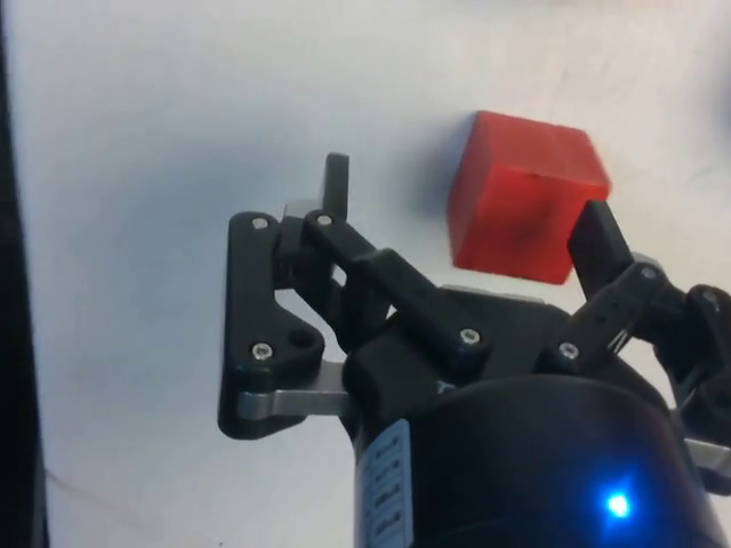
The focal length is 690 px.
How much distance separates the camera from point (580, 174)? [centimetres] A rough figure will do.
27

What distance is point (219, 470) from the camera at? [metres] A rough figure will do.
0.45

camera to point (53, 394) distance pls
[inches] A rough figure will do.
16

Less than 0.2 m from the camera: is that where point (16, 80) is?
no

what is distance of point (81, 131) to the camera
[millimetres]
309

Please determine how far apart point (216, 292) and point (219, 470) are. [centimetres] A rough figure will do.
15

